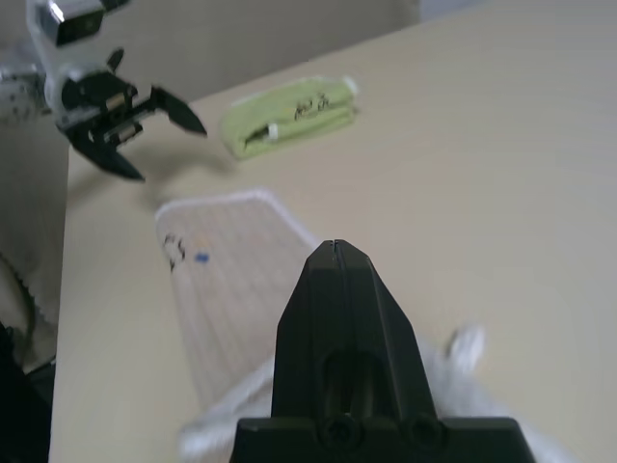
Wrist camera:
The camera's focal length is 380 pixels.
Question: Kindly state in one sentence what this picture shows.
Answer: The picture shows two black robotic grippers at a pale table on which several cloth-like items are lying.

Question: Tell me how far it is between the towel located at (241,317) and the surface at (563,194). In mm, please.
Answer: 243

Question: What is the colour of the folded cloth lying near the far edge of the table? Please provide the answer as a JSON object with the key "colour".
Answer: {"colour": "light green"}

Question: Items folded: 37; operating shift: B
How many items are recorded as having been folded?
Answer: The record states that 37 items have been folded.

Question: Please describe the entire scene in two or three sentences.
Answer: A black gripper extends into the foreground over a pale table, while a second robotic arm with a black gripper is visible at the upper left. On the table are a folded light green cloth with dark markings, a flat pale item with rounded corners and a small dark design, and a crumpled white material partly hidden behind the foreground gripper. The image is somewhat blurry.

Question: Which sits further from the lens, the surface at (563,194) or the surface at (525,377)?
Answer: surface at (563,194)

